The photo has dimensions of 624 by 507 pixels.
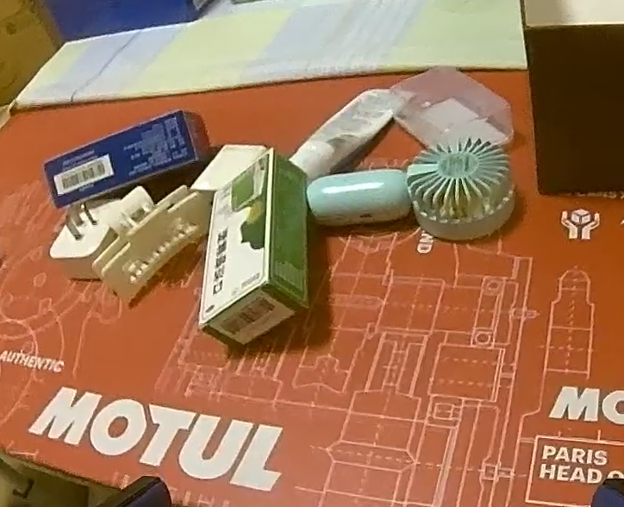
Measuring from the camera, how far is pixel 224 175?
1.484ft

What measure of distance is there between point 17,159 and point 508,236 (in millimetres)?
521

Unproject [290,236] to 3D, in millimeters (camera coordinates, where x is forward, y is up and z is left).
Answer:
(364, 10, 12)

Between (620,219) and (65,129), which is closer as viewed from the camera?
(620,219)

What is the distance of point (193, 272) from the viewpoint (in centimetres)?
42.8

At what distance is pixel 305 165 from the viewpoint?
43.7 centimetres

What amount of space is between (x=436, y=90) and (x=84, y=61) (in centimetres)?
48.8

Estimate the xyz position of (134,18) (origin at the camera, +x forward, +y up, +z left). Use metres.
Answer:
(0.765, 0.301, 0.228)

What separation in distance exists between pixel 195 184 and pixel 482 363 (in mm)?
244

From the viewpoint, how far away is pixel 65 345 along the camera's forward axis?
0.415 meters

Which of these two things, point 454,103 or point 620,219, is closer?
point 620,219

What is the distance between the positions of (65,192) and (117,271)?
0.098 m

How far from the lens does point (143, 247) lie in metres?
0.423

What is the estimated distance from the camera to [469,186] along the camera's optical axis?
1.194ft

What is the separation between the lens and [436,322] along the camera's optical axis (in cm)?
34.2

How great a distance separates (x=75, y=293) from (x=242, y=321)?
17.1 cm

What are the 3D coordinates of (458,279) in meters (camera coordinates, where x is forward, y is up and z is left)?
(0.359, -0.014, -0.083)

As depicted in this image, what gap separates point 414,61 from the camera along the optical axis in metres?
0.537

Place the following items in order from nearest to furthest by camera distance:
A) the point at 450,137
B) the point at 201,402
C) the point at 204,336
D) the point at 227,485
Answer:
the point at 227,485 < the point at 201,402 < the point at 204,336 < the point at 450,137

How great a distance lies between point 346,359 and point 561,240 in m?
0.144

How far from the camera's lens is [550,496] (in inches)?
10.08

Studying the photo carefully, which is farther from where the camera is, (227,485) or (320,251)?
(320,251)

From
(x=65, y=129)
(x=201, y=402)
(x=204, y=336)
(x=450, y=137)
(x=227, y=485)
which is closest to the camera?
(x=227, y=485)
